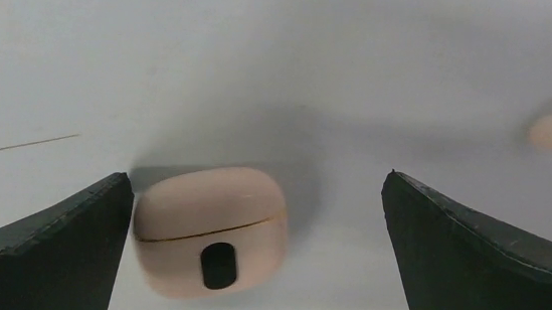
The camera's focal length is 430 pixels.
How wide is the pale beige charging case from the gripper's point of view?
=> 5 cm.
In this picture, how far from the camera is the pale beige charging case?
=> 14 cm.
